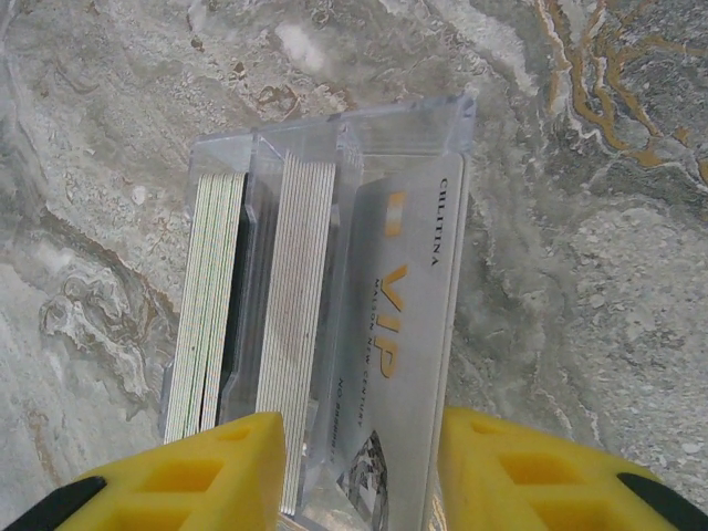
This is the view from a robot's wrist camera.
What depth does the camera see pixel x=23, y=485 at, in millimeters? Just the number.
257
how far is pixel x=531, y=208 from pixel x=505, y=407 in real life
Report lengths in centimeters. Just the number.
6.6
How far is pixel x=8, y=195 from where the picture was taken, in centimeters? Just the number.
28.5
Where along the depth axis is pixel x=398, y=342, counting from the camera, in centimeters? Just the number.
9.7
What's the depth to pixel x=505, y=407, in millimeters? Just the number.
141
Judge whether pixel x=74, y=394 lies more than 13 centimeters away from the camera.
Yes
